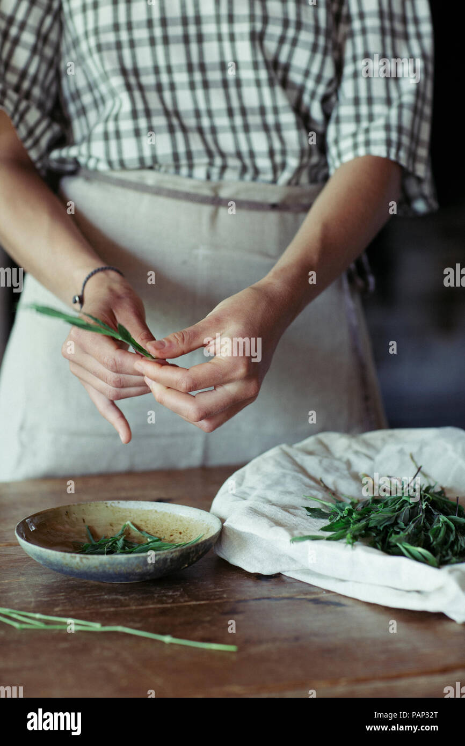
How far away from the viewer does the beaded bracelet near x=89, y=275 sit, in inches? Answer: I'd estimate 43.3 inches.
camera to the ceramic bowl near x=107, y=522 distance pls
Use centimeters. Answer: I'd say 91.9 centimeters.
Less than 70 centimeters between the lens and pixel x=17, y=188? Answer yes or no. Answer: No.
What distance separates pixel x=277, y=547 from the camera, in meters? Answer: That's 0.842 meters.
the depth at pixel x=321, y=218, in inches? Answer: Approximately 45.7 inches.
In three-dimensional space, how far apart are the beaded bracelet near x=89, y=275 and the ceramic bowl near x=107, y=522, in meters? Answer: I get 0.304 meters.
